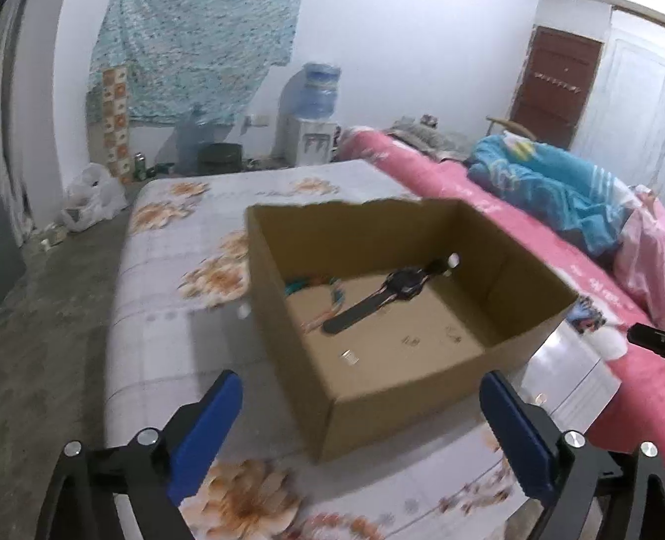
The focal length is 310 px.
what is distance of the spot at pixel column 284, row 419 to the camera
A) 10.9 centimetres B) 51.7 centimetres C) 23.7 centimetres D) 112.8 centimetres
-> C) 23.7 centimetres
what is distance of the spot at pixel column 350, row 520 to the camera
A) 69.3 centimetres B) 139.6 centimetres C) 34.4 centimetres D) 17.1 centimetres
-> D) 17.1 centimetres
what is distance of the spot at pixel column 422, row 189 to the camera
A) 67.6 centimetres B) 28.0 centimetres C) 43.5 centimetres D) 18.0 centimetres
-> A) 67.6 centimetres
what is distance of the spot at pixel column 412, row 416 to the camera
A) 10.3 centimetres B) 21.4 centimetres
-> B) 21.4 centimetres
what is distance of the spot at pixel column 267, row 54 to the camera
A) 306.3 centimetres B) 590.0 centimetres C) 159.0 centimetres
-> C) 159.0 centimetres
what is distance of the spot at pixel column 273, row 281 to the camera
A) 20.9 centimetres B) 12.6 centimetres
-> A) 20.9 centimetres
